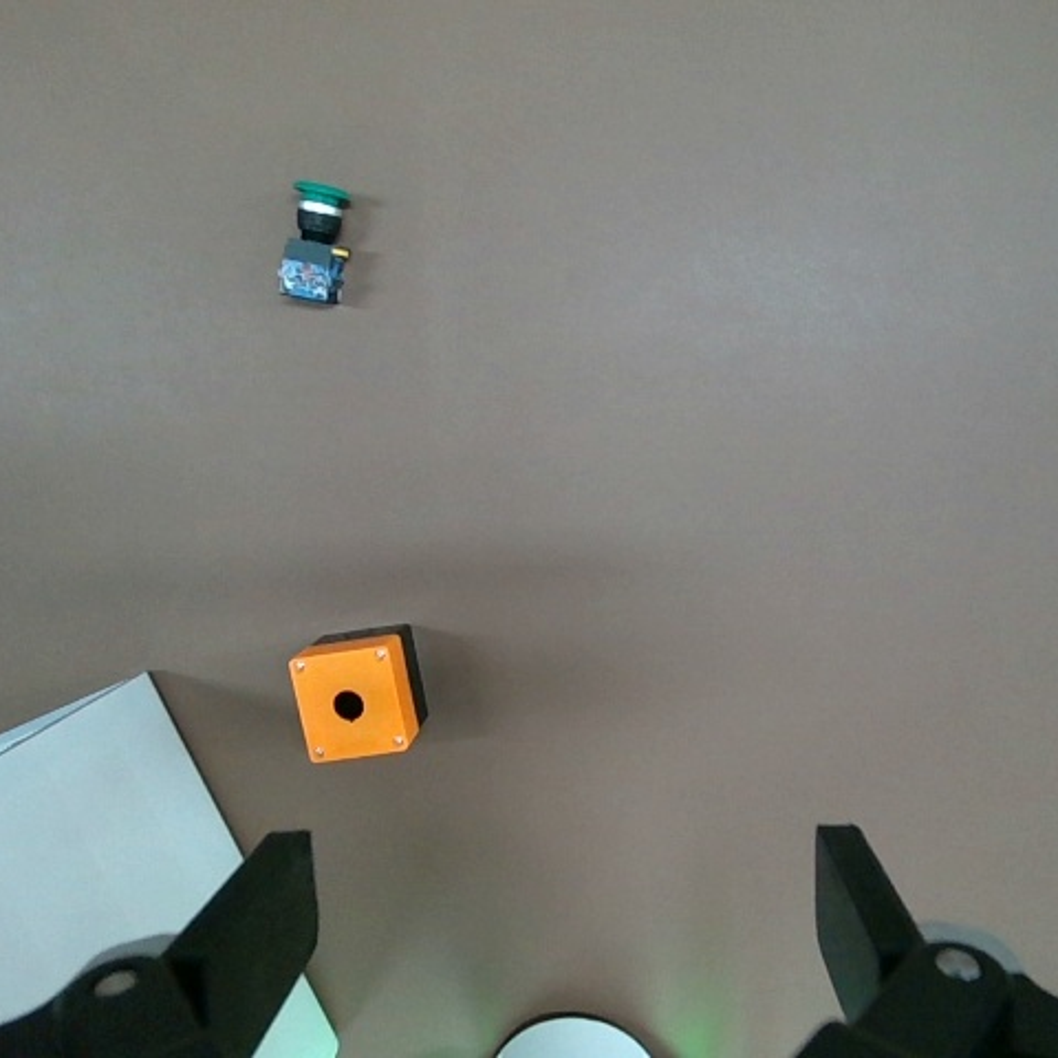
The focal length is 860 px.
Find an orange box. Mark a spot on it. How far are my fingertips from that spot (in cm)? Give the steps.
Where the fingertips would meet: pixel (566, 843), depth ≈ 16.4 cm
Orange box: pixel (360, 695), depth ≈ 59.8 cm
Ahead = object depth - fingertip depth = 59.8 - 16.4 = 43.4 cm
Right of the fingertips ≈ -17.3 cm
Down from the fingertips ≈ 5.5 cm
Distance = sqrt(ahead^2 + right^2 + down^2) = sqrt(43.4^2 + (-17.3)^2 + 5.5^2) = 47.0 cm
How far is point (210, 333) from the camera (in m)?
0.625
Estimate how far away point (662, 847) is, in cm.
68.2
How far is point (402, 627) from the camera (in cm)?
65.6
